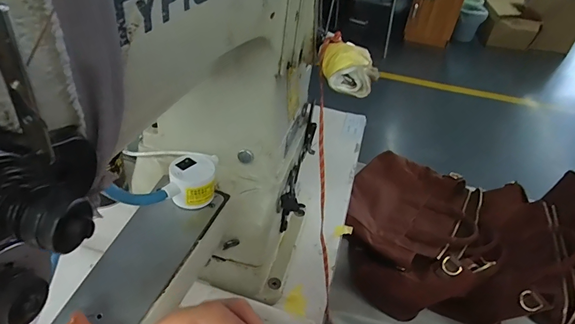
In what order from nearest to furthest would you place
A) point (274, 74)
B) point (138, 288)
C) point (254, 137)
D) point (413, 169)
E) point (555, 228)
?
point (138, 288)
point (274, 74)
point (254, 137)
point (555, 228)
point (413, 169)

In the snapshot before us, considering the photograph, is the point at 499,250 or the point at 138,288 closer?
the point at 138,288

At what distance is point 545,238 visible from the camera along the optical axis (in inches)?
26.66

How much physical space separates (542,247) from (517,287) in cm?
10.7

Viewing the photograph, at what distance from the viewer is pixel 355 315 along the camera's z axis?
2.180ft

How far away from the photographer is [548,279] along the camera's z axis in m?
0.62

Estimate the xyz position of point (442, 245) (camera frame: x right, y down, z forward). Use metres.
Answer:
(0.287, 0.154, 0.702)

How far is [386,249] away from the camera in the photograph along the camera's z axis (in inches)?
26.16

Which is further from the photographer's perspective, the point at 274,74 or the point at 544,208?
the point at 544,208

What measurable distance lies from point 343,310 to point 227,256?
0.35 metres

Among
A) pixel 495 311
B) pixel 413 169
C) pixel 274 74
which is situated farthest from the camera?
pixel 413 169

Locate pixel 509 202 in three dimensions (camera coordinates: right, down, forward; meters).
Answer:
(0.437, 0.080, 0.750)

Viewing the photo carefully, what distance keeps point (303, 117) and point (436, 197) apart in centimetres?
51.0

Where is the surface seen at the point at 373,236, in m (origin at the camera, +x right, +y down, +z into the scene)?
(0.156, 0.136, 0.691)

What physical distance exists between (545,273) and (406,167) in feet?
1.11

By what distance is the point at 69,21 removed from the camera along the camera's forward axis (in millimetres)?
104

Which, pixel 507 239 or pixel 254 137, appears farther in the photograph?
pixel 507 239

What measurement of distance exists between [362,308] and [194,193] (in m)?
0.48

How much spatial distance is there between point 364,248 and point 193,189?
20.32 inches

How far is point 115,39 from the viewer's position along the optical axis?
0.12 m

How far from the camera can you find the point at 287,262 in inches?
18.48

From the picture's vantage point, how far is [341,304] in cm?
67.0

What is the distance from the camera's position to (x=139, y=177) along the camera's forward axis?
0.37 meters
